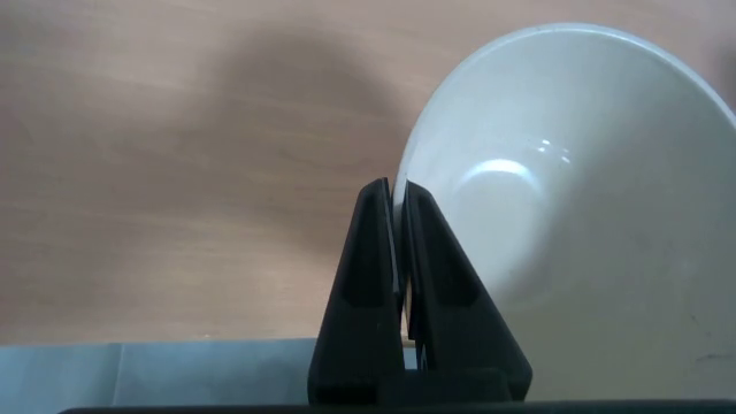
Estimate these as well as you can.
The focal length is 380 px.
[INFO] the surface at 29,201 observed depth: 0.205 m
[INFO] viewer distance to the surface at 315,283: 0.247 m
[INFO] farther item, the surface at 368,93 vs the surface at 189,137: the surface at 368,93
